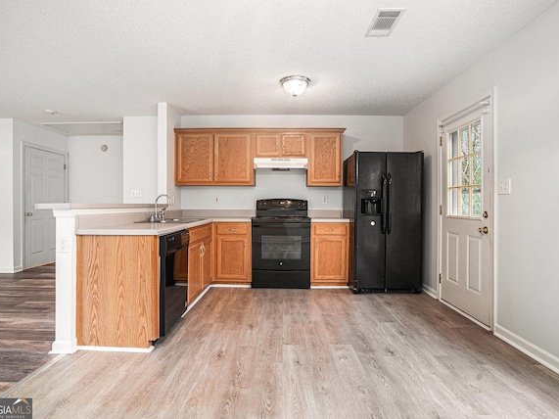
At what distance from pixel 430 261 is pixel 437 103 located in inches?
74.7

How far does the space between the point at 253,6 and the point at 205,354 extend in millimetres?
2461

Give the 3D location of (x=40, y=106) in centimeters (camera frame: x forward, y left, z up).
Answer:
(428, 331, 143)

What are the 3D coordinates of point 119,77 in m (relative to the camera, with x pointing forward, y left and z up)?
(3.29, 1.71, 1.41)

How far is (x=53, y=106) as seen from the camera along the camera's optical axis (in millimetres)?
4294

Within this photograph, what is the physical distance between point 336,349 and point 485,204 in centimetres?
183

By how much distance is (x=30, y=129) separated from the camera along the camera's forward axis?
5.19m

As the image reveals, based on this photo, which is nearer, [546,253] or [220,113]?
[546,253]

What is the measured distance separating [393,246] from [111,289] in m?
3.05

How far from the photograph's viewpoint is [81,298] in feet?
7.53

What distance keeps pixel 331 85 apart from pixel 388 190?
142 cm

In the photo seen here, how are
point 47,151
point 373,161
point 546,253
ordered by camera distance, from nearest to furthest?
point 546,253
point 373,161
point 47,151

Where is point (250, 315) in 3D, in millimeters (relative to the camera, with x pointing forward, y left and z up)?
(3011, 288, -1044)

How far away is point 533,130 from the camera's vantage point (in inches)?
86.3

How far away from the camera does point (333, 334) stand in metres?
2.57

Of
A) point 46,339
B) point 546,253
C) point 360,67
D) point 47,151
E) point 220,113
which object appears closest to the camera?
point 546,253

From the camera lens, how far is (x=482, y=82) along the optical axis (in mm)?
2758

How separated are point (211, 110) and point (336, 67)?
207cm

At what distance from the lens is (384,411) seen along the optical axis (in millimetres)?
1590

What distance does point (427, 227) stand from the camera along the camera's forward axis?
3.82 m

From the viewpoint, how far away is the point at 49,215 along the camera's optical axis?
5.56 metres

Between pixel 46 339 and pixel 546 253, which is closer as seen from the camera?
pixel 546 253

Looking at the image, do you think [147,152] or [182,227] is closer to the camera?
[182,227]
